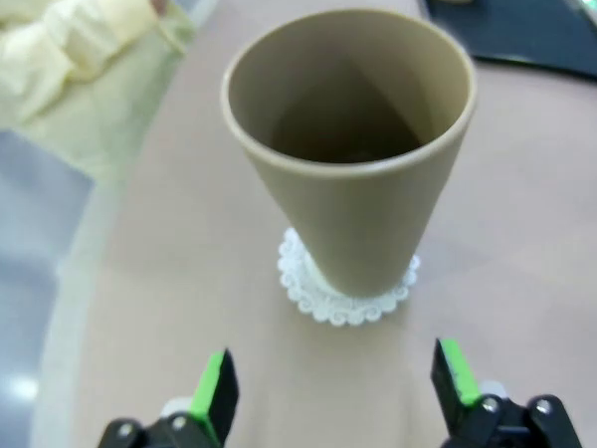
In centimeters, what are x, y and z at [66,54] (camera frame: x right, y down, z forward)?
(-28.8, -21.2, 35.1)

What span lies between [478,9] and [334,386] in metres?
0.452

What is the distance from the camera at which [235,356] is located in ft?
0.744

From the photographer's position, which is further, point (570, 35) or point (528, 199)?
point (570, 35)

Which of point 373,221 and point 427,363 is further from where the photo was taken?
point 427,363

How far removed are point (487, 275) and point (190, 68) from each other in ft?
1.208

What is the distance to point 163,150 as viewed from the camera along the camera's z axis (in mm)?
325

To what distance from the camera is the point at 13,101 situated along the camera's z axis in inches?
13.34

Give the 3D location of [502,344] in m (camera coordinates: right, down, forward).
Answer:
(0.131, 0.077, 0.199)

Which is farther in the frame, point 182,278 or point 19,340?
point 19,340

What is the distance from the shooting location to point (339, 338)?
221mm

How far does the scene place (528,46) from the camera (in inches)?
12.61

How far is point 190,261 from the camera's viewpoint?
0.265m

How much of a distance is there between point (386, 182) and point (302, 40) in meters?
0.077

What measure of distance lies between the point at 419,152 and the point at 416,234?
6.6 centimetres

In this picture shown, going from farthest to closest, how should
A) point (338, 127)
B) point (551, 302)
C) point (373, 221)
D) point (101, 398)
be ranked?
point (101, 398) > point (551, 302) > point (338, 127) > point (373, 221)

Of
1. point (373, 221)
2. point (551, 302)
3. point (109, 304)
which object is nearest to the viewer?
point (373, 221)

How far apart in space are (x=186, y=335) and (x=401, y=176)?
7.92 inches

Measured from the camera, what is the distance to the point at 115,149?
532 mm

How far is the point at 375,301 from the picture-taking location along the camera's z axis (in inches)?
8.89

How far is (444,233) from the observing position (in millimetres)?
241

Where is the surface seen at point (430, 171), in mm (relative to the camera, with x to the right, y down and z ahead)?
(38, -15, 99)
